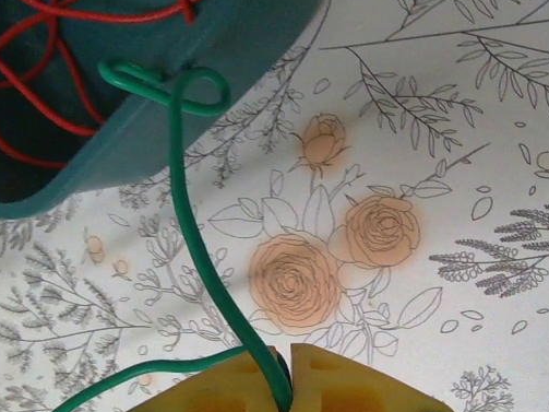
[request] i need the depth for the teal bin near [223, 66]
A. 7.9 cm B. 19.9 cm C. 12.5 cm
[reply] C. 12.5 cm
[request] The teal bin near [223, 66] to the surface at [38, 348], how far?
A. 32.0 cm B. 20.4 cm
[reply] B. 20.4 cm
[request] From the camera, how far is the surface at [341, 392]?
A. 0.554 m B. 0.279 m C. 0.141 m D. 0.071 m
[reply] D. 0.071 m
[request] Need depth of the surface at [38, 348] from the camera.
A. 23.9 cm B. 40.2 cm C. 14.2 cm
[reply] A. 23.9 cm
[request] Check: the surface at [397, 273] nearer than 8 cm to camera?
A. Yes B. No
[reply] B. No
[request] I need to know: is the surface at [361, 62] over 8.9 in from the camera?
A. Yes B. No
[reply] B. No
